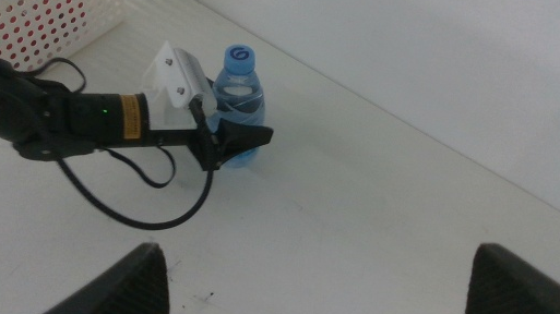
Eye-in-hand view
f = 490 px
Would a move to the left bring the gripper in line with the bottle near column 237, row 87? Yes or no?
yes
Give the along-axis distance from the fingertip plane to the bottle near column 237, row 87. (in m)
0.397 m
